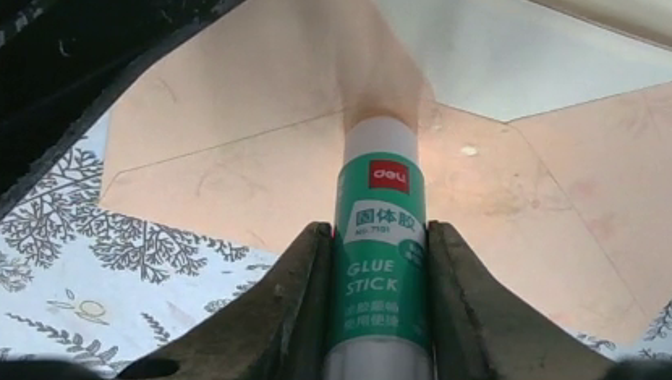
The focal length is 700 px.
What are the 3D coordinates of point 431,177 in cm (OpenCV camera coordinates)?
(2.4, -0.3, 17.6)

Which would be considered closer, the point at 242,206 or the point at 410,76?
the point at 410,76

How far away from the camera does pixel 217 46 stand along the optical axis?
155mm

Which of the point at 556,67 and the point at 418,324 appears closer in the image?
the point at 418,324

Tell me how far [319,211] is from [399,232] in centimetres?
5.3

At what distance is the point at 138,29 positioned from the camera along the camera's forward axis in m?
0.122

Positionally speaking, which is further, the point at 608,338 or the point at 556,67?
the point at 608,338

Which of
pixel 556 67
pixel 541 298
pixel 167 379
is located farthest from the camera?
pixel 541 298

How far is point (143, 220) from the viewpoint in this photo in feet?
0.636

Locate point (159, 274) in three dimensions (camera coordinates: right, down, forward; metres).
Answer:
(-0.051, 0.024, 0.211)

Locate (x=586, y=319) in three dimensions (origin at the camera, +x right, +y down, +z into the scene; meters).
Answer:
(0.077, 0.039, 0.211)

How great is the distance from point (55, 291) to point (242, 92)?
10.0 cm

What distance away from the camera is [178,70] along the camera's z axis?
16.0 centimetres

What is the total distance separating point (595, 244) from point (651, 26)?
6.7cm

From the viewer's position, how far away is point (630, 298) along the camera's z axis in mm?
204

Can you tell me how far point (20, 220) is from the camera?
20.0 centimetres

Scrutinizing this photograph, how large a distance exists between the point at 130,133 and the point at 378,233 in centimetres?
7.3

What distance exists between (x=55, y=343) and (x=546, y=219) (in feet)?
0.532

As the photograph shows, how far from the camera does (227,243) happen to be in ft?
0.654

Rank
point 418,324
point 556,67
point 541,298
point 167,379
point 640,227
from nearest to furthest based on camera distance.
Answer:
point 167,379 < point 418,324 < point 556,67 < point 640,227 < point 541,298

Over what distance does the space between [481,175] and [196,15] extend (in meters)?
0.082

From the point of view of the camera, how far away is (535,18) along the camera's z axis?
0.145m

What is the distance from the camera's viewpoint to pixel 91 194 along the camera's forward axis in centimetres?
19.1
